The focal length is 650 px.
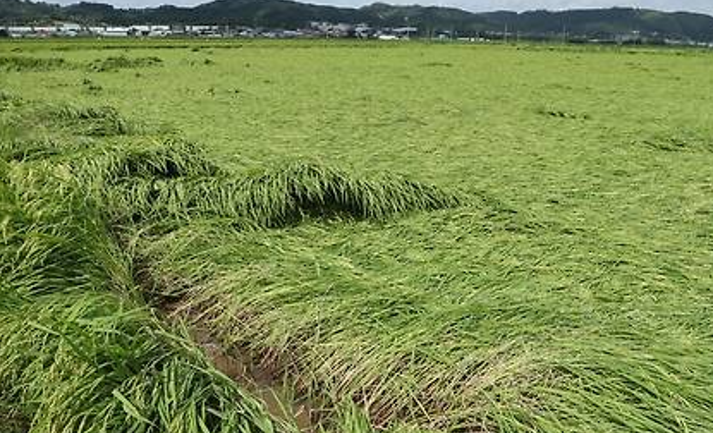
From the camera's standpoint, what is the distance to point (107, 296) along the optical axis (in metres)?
2.85

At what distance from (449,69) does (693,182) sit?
18979 mm

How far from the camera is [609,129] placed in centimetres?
947

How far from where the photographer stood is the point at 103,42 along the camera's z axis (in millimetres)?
49664

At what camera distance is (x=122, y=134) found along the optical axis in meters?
7.79

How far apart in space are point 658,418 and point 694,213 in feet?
11.0

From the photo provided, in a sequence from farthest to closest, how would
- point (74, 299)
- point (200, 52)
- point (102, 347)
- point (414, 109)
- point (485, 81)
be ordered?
point (200, 52)
point (485, 81)
point (414, 109)
point (74, 299)
point (102, 347)

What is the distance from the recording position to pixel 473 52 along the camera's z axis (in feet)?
140

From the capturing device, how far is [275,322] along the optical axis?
301 centimetres

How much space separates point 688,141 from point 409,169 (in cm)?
441

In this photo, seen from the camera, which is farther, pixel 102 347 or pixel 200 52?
pixel 200 52

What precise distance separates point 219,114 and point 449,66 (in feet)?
56.6

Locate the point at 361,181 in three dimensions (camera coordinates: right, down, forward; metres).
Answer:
(0.04, -0.26, 4.90)

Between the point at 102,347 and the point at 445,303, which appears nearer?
the point at 102,347

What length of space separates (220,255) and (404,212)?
1.54 metres

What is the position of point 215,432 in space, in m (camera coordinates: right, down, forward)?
(-0.45, 0.69, 2.06)

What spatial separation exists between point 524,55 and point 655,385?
37775 millimetres

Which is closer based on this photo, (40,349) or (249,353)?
(40,349)

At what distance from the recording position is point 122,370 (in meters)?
2.25

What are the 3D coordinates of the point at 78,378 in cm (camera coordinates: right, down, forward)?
(-94, 55, 219)

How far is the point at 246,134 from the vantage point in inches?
340

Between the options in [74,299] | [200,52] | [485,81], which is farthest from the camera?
[200,52]

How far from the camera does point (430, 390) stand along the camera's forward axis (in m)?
2.42
